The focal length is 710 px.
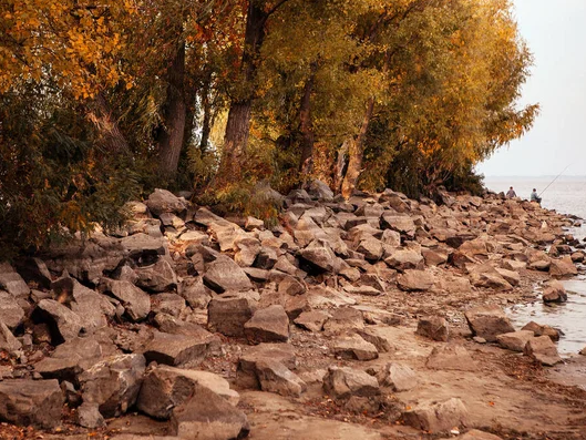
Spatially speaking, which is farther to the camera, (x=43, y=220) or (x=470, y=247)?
(x=470, y=247)

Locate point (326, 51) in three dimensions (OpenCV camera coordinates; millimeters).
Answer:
(1102, -5592, 23751)

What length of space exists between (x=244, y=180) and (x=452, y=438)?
13.4 m

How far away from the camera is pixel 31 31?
1090 cm

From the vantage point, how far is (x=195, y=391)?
790 cm

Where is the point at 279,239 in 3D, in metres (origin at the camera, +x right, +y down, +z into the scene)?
(-0.34, 0.51, 18.37)

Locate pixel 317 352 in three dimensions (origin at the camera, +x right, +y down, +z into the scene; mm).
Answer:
(394, 2154, 11579)

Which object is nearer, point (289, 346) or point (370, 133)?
point (289, 346)

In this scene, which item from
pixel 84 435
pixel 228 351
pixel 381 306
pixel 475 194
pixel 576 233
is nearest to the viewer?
pixel 84 435

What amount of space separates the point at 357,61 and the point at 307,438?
79.4ft

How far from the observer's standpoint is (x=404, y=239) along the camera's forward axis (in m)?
25.0

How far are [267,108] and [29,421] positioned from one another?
1972 cm

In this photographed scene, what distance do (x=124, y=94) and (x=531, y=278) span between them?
43.9 ft

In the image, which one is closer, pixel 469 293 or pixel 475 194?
pixel 469 293

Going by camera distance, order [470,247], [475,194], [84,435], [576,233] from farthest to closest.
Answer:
[475,194], [576,233], [470,247], [84,435]

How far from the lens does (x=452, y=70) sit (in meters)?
37.2

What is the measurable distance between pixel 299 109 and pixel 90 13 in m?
16.9

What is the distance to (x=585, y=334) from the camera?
1530cm

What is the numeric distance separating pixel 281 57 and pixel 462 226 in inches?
650

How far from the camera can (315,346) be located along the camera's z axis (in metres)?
11.9

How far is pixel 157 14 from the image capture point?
1809 centimetres

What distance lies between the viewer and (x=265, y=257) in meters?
16.4

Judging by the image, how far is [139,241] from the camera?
14461 millimetres
